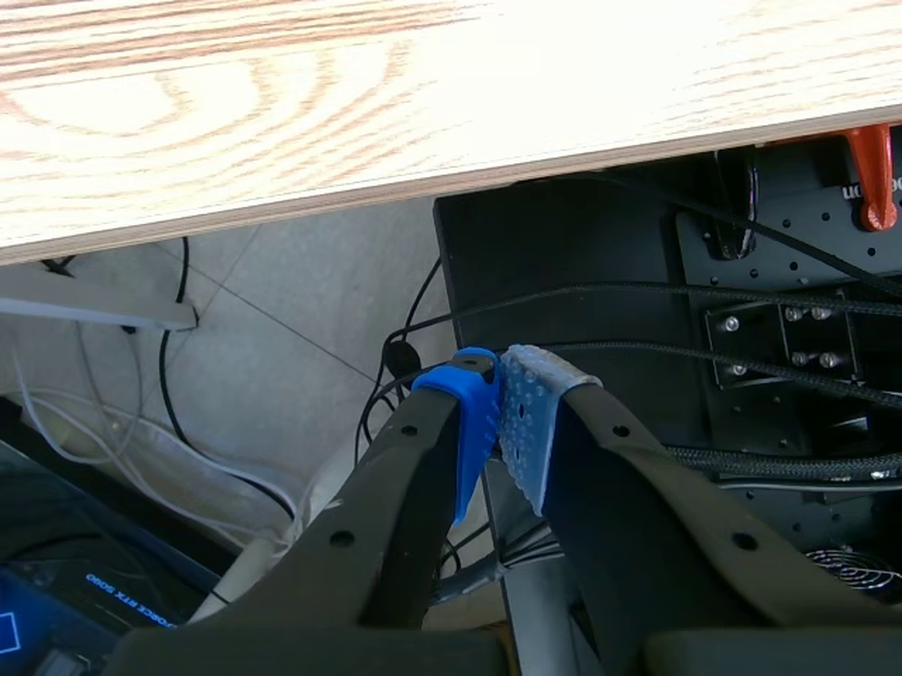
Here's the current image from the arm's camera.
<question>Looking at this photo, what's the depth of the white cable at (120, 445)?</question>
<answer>roughly 82.9 cm</answer>
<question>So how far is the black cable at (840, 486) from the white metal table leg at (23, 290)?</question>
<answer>roughly 64.1 cm</answer>
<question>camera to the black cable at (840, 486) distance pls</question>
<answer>roughly 34.3 cm</answer>
